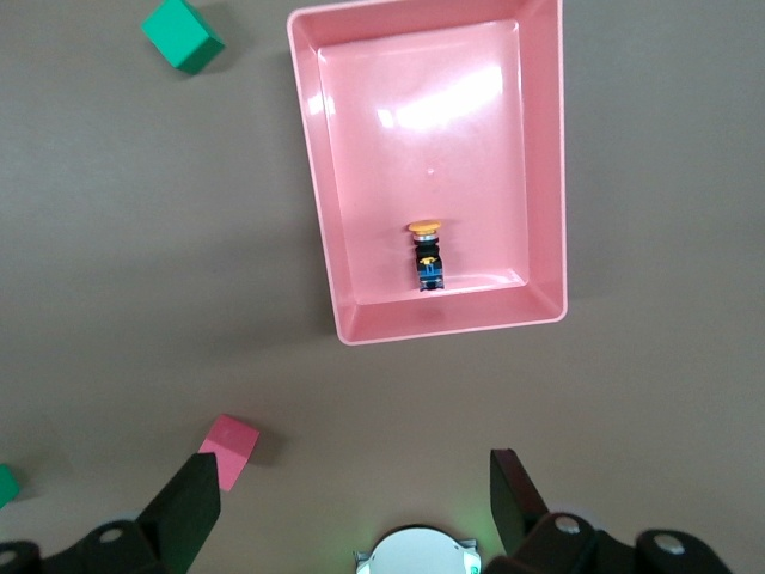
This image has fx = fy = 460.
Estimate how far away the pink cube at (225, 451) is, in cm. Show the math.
Real span ≈ 5.8 cm
Endpoints: (205, 440), (245, 463)
Apparent span = √((245 - 205)² + (463 - 440)²) = 46 px
Distance from the camera = focal length · real span / apparent span = 460 · 5.8 / 46 = 58.0 cm
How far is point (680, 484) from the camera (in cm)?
66.0
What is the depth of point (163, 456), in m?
0.653
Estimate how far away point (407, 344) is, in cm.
59.9
